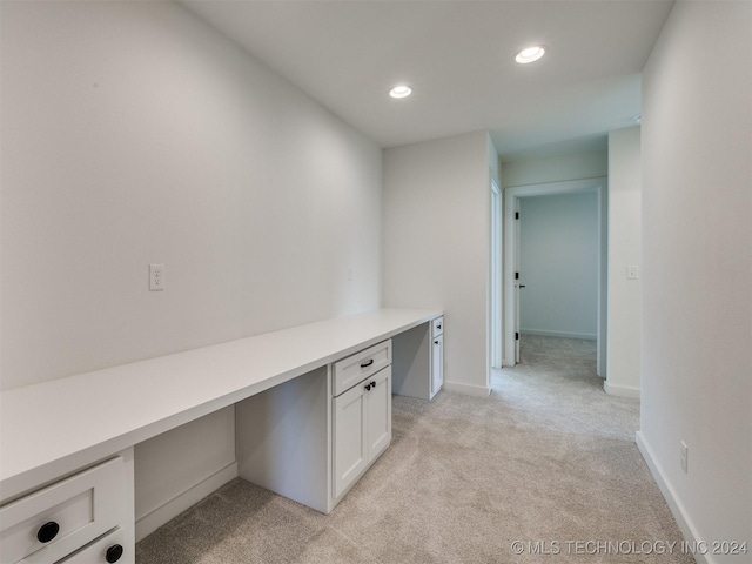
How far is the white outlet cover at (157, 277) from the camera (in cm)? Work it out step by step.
Edges: (156, 264), (156, 291)
Real size ≈ 12.0 cm
Size in pixels = 291 − 264 = 27 px
Focal length ≈ 340 px
Depth = focal length × real size ÷ size in pixels = 340 × 12.0 ÷ 27 = 151.1 cm
